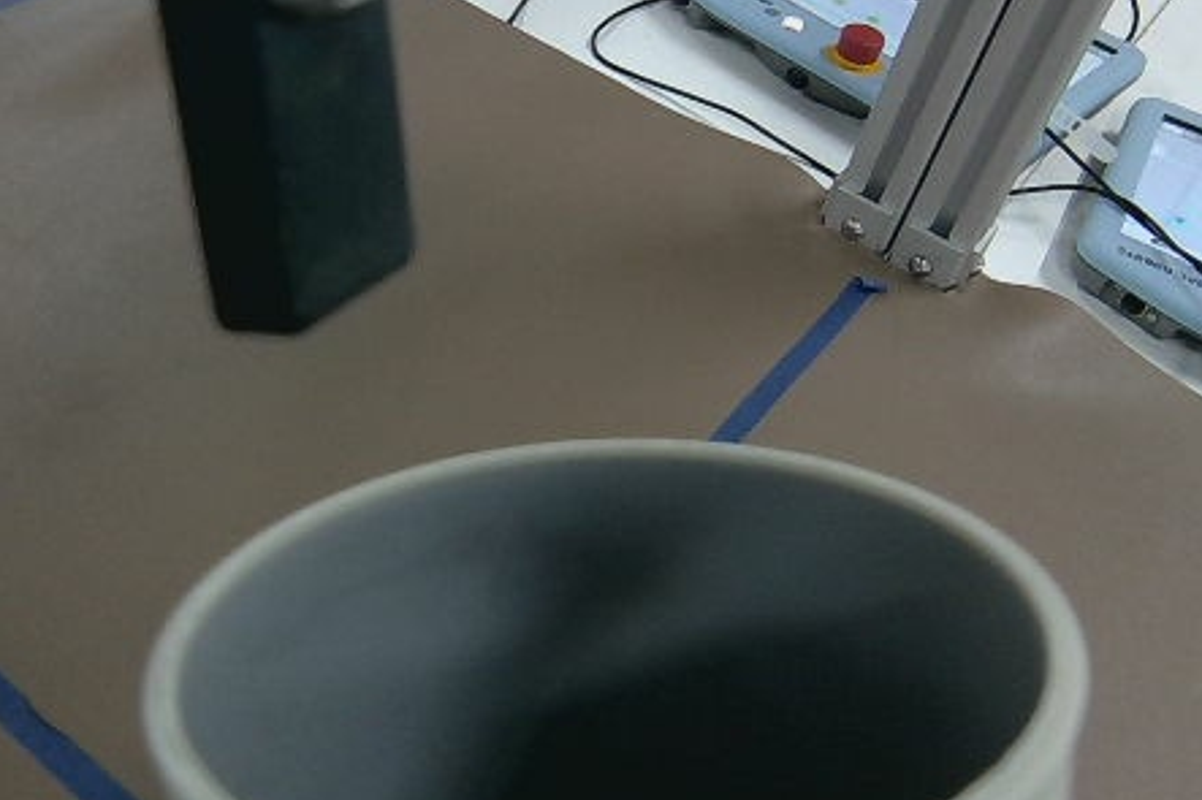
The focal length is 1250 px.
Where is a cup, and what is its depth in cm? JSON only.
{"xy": [571, 714], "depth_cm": 15.9}
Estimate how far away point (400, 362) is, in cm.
46.8
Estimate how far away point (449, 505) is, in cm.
15.1
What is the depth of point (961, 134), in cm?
50.0
